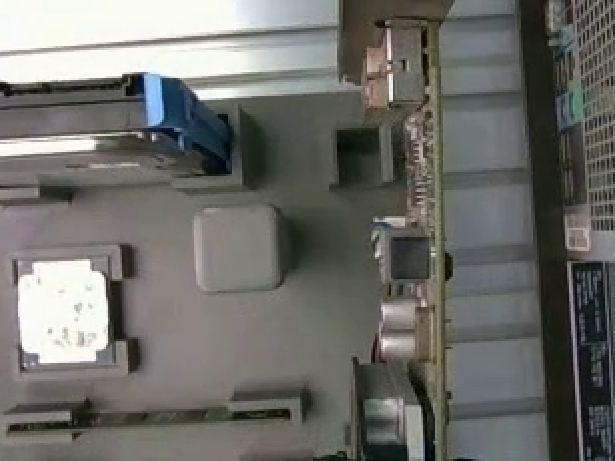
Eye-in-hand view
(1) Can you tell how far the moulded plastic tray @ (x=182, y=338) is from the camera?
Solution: 40.2 centimeters
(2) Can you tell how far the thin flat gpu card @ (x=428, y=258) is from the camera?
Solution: 14.9 centimeters
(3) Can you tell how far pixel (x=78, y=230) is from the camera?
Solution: 40.6 centimeters
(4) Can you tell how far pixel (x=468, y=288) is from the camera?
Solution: 40.0 centimeters
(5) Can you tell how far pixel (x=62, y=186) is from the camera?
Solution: 39.3 centimeters
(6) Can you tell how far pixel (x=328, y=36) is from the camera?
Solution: 40.5 centimeters
